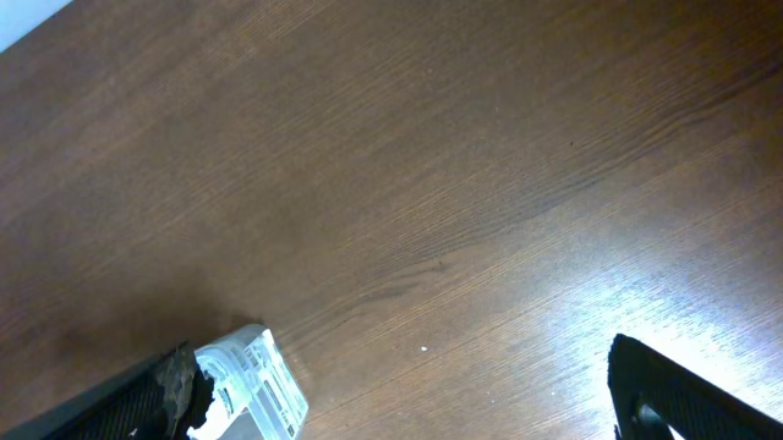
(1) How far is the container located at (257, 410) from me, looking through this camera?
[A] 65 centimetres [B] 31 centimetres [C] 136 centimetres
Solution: B
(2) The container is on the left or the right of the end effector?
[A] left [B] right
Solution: A
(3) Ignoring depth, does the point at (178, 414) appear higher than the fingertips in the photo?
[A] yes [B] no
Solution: B
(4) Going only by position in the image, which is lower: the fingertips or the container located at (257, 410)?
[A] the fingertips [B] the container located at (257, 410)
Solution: B
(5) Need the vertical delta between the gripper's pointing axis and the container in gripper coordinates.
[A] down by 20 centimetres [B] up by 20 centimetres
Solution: A
